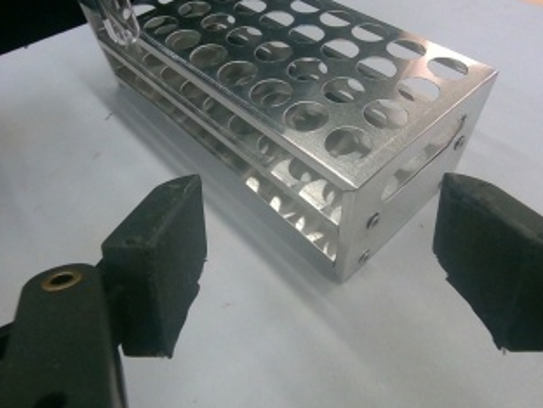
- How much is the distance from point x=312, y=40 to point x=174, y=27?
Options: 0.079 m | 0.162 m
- 0.079 m
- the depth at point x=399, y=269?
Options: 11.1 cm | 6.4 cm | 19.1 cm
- 19.1 cm
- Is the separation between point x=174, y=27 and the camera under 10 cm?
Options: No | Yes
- No
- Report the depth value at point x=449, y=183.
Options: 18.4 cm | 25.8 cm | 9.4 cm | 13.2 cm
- 9.4 cm
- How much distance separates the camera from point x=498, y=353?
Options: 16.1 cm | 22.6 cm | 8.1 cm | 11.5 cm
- 16.1 cm
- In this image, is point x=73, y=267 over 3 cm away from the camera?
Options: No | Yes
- Yes
